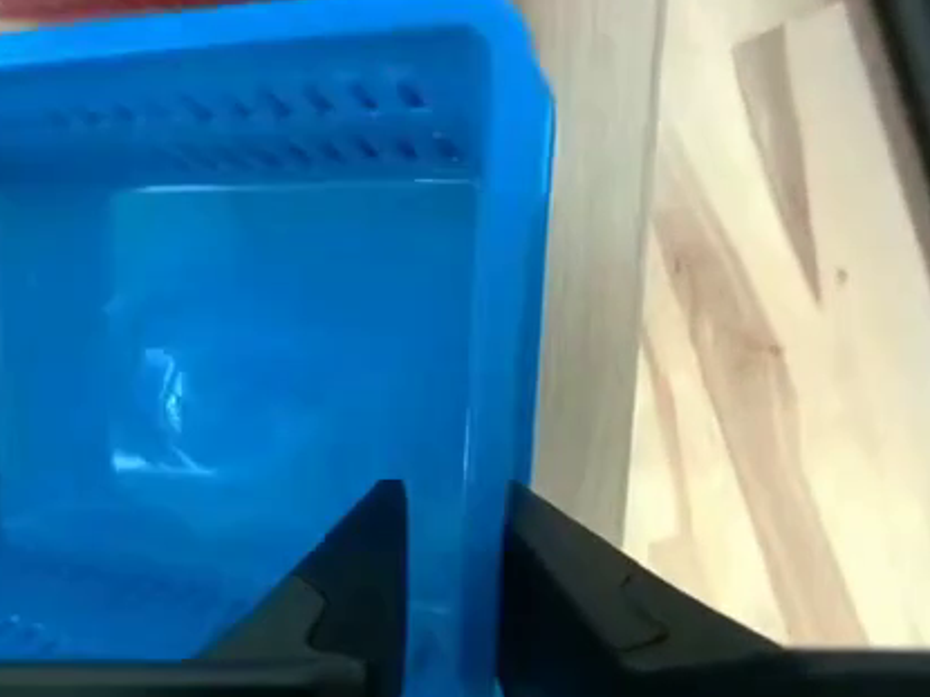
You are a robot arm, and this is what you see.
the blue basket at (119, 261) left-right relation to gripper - left
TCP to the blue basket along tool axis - 112 mm
